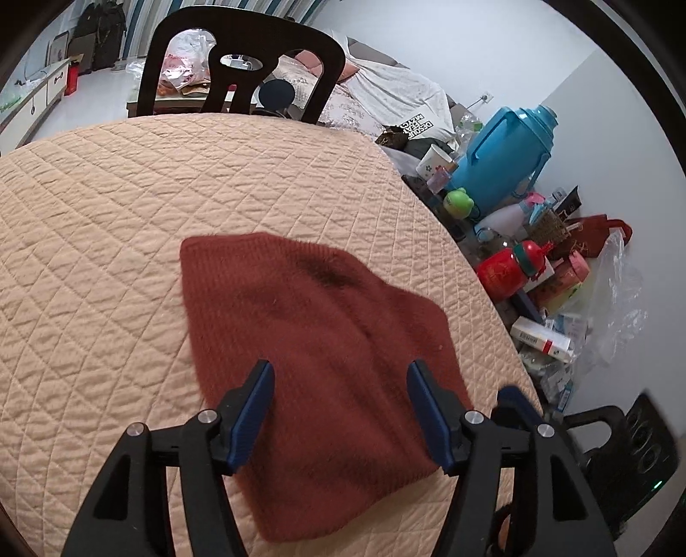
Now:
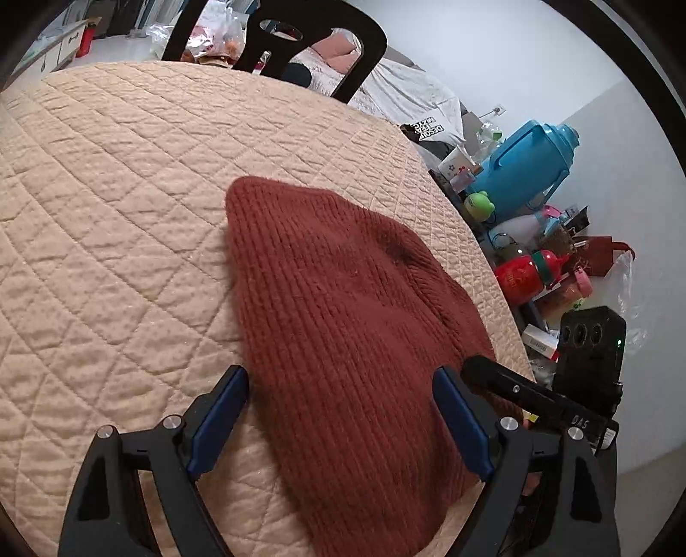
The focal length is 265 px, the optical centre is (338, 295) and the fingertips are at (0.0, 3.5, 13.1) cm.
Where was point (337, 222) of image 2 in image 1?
[263, 261]
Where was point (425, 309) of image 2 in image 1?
[347, 325]
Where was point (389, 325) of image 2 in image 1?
[302, 345]
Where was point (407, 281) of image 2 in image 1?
[333, 301]
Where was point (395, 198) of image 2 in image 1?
[353, 215]
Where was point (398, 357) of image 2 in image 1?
[307, 371]
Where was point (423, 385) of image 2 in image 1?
[334, 394]
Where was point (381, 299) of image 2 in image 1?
[298, 322]
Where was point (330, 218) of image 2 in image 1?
[257, 259]
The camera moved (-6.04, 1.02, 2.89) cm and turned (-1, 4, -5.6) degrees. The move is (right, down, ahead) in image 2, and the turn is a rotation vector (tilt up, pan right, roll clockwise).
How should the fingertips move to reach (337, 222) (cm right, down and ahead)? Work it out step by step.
Same point in image 1: (263, 261)
Lens distortion: small
Without the rotation = (263, 261) rotated by (1, -4, 5.6) degrees = (246, 247)
Parallax in x = 246 − 337 = -91 px
Pixels from centre = 246 − 338 = -92 px
Depth = (focal length × move right − pixels from centre × move ahead) / parallax = (265 × (-6.04) − (-92) × 2.89) / (-91) = (-1600.6 − (-265.88)) / (-91) = -1334.72 / (-91) = 14.7 cm
Right of the camera = (x − centre x) × depth / focal length = (337 − 338) × 14.7 / 265 = -0.1 cm
Down from the camera = (y − centre y) × depth / focal length = (222 − 295) × 14.7 / 265 = -4.0 cm
Offset = (right, down, depth) − fingertips = (-0.1, -4.0, 14.7) − (0.0, 3.5, 13.1) = (-0.1, -7.5, 1.6) cm
Between the fingers? no
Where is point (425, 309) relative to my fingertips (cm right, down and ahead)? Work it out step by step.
Same point in image 1: (347, 325)
Lens distortion: small
Without the rotation = (347, 325) rotated by (1, -4, 5.6) degrees = (326, 320)
Parallax in x = 326 − 425 = -99 px
Pixels from centre = 326 − 338 = -12 px
Depth = (focal length × move right − pixels from centre × move ahead) / parallax = (265 × (-6.04) − (-12) × 2.89) / (-99) = (-1600.6 − (-34.68)) / (-99) = -1565.92 / (-99) = 15.8 cm
Right of the camera ≈ 5.4 cm
Down from the camera ≈ 0.9 cm
Offset = (right, down, depth) − fingertips = (5.4, 0.9, 15.8) − (0.0, 3.5, 13.1) = (5.4, -2.6, 2.7) cm
Between the fingers? no
